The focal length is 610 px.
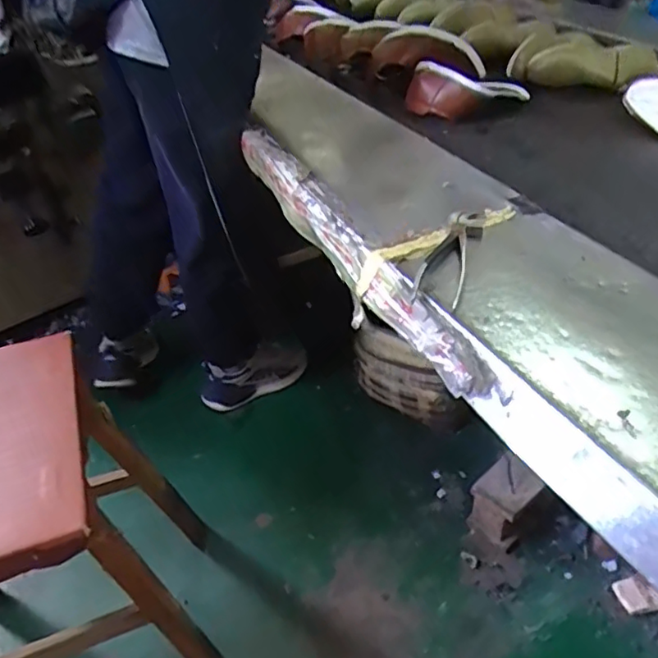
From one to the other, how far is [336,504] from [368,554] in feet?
0.411

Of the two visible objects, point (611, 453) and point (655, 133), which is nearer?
point (611, 453)

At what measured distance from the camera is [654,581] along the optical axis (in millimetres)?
415

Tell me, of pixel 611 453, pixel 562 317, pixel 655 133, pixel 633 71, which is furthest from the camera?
pixel 633 71

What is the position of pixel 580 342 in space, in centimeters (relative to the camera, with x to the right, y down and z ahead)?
(23.5, 1.3, 56.7)

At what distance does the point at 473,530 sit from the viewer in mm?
1194

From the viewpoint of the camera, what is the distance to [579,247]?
69.0cm

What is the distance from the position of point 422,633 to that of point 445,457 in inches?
14.60

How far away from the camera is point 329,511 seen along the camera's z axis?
125.9 centimetres

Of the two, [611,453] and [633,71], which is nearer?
[611,453]

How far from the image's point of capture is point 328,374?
152.2 cm

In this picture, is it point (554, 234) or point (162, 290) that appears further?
point (162, 290)

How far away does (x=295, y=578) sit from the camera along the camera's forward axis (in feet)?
3.718

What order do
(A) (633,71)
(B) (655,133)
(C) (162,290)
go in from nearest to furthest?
(B) (655,133) < (A) (633,71) < (C) (162,290)

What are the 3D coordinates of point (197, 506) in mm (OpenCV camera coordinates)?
(-285, 384, 1313)

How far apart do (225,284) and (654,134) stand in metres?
0.978

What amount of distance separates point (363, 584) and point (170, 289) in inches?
34.25

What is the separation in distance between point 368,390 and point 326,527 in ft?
1.170

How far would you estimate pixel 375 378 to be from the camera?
139.3 centimetres

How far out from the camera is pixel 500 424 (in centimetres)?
53.0

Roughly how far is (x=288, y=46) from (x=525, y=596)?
1306mm

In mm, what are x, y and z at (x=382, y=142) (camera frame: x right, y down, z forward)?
(124, -432, 1406)

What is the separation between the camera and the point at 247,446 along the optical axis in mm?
1412
